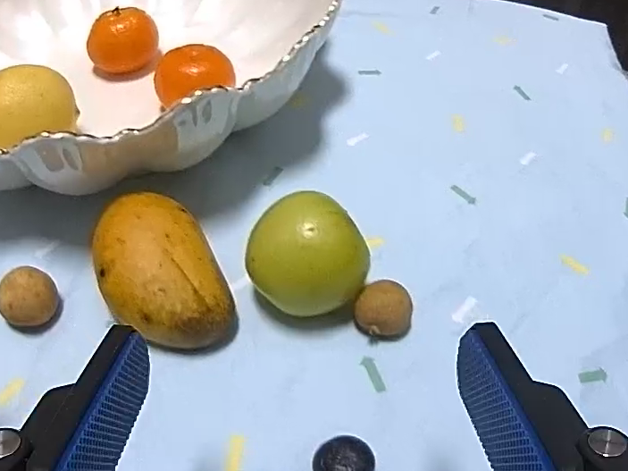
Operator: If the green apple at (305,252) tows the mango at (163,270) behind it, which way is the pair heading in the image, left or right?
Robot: right
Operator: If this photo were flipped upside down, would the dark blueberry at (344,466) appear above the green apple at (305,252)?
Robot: yes
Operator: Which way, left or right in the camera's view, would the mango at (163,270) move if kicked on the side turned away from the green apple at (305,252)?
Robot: right
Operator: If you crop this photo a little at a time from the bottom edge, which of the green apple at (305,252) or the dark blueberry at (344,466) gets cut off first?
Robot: the dark blueberry
